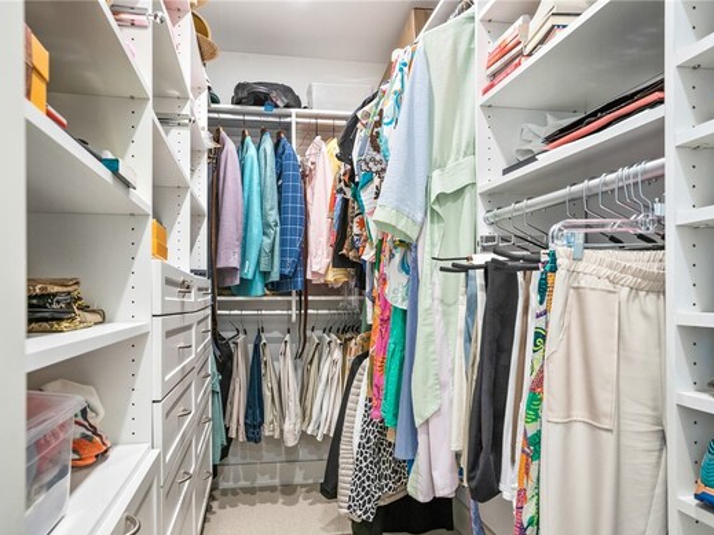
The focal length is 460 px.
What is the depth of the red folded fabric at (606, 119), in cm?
100.1
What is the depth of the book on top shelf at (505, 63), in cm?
134.3
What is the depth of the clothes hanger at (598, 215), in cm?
119.3
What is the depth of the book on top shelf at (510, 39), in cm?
131.4
